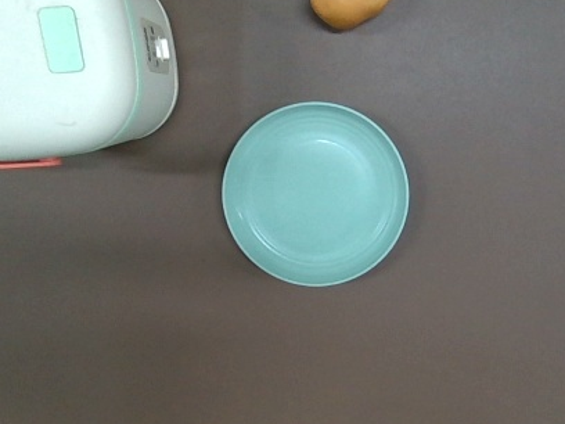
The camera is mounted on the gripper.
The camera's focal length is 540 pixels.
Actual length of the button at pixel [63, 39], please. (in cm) ~4.5 cm
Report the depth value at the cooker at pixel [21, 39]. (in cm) ~37.4 cm
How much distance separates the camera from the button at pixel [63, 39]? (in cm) ~37.4 cm
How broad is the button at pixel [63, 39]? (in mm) ~26 mm
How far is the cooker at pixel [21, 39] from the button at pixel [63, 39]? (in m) ~0.029 m
